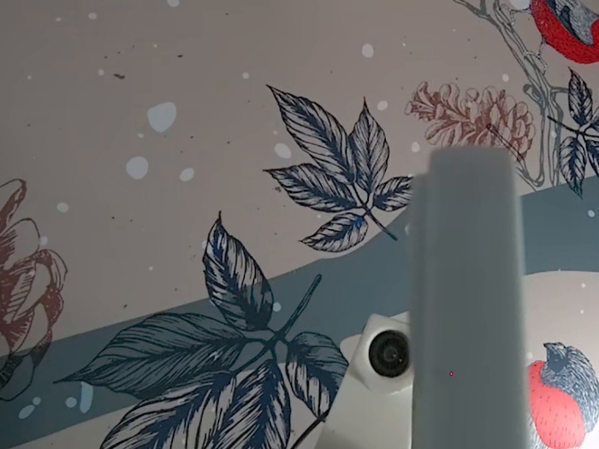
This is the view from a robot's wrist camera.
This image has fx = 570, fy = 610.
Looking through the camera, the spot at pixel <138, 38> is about 0.747 m away.
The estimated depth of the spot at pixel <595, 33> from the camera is 0.742 m.
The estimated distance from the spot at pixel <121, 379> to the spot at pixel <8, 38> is 0.372 m.
